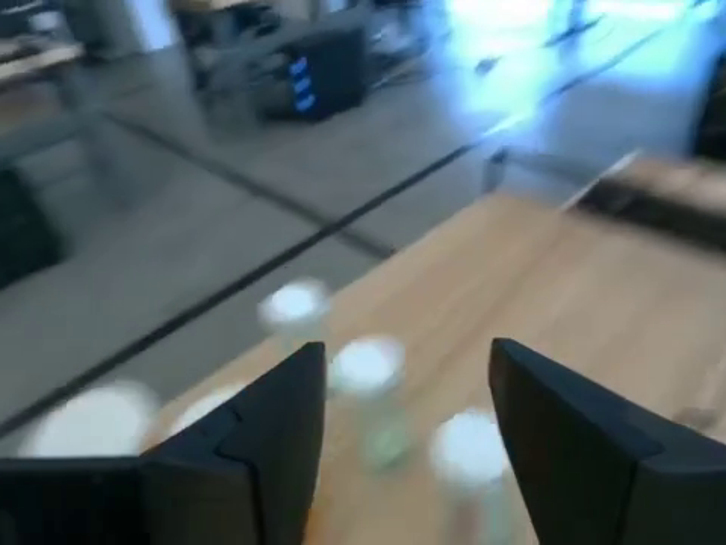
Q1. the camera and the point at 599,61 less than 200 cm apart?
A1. No

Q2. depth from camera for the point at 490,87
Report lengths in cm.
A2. 333.6 cm

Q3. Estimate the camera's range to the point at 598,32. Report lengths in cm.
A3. 391.3 cm

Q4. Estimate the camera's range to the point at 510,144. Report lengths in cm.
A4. 261.8 cm

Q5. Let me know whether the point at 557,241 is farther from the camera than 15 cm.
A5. Yes

